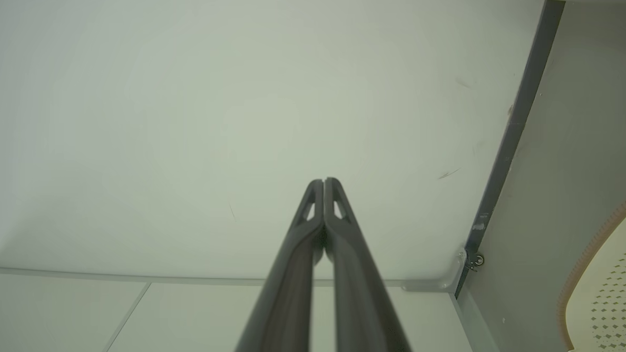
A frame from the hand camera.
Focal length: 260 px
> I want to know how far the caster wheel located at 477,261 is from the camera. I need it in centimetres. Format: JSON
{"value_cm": 90.7}
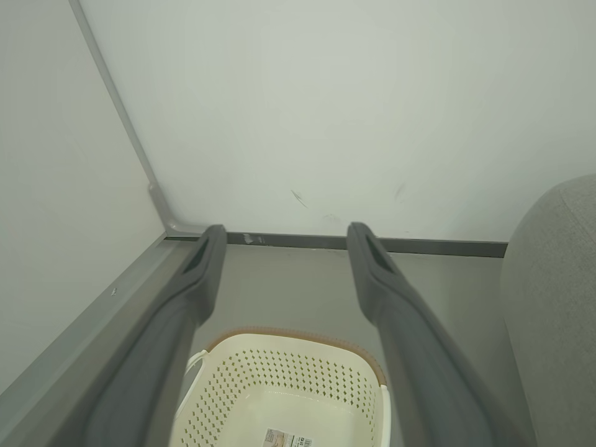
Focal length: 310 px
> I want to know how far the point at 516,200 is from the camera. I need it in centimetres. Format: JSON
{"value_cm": 73.9}
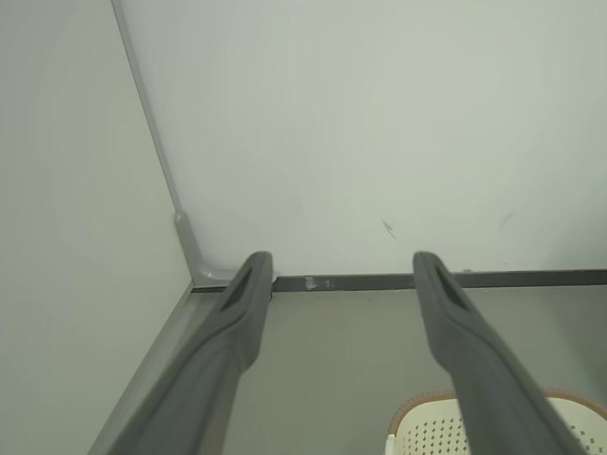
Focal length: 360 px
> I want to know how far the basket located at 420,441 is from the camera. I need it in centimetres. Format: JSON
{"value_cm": 49.3}
